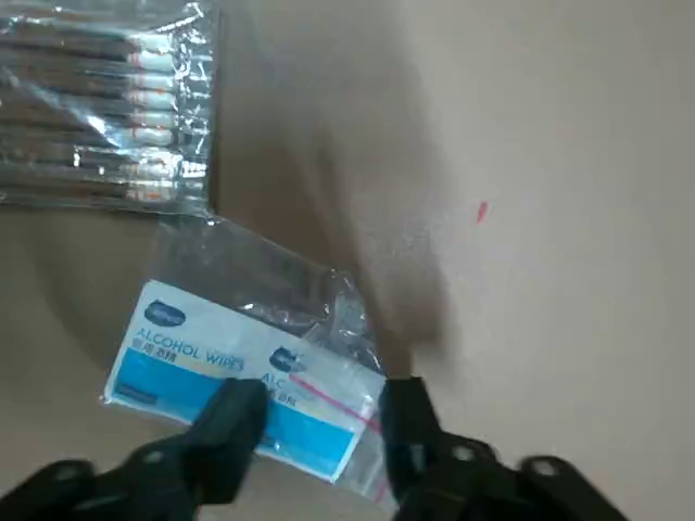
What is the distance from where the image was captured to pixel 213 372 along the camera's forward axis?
161 millimetres

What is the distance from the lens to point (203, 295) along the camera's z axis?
15.6 cm

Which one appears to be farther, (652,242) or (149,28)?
(652,242)

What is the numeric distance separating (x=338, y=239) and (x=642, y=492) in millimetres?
180

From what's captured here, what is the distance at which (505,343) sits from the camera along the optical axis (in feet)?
0.552

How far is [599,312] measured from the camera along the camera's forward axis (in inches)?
6.61

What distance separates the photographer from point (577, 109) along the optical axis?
15.0cm

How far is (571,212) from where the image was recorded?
15.8 centimetres

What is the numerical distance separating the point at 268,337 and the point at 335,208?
55mm

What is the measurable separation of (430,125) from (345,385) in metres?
0.104

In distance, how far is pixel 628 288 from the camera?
0.167 meters

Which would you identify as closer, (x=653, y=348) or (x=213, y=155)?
(x=213, y=155)

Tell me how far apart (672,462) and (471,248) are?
13.9cm

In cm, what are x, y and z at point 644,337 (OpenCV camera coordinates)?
(12.1, 3.0, 17.2)

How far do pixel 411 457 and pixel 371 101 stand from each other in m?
0.113

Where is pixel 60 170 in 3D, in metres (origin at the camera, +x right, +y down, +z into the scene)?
(-0.100, -0.032, 0.143)

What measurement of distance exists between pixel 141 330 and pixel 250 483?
0.078m

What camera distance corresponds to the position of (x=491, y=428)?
0.578 ft

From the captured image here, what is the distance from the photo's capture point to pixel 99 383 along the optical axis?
16.1cm

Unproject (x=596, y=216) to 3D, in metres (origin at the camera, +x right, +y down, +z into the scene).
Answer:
(0.094, -0.019, 0.159)
